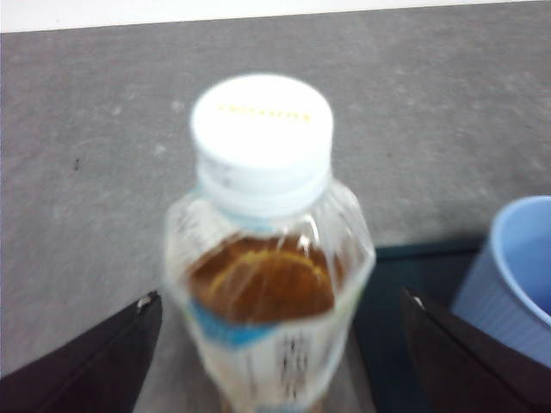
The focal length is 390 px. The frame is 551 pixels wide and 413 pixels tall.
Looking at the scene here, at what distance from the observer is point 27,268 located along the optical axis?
30.3cm

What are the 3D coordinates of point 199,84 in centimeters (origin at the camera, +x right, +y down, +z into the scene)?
(-9.8, -14.5, 46.4)

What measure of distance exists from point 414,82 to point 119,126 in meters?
0.341

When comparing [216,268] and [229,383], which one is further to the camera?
[229,383]

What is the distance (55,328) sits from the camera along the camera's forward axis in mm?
273

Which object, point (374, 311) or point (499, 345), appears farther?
point (374, 311)

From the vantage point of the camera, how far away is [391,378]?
9.92 inches

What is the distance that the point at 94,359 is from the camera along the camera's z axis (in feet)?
0.280

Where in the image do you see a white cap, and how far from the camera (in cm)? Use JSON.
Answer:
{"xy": [263, 120], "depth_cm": 9.4}

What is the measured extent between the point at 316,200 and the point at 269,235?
18 millimetres

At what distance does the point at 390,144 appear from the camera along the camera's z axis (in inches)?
15.76

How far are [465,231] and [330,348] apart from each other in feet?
0.759

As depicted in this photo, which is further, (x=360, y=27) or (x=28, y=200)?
(x=360, y=27)

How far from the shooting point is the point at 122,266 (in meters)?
0.305

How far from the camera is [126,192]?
1.159 feet

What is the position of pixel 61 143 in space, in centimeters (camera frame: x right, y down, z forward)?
(-22.1, -6.4, 39.4)

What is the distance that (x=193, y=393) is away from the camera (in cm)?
24.8

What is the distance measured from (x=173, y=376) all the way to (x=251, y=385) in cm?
13.6

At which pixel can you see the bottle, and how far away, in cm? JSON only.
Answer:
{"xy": [263, 285], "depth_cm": 10.6}
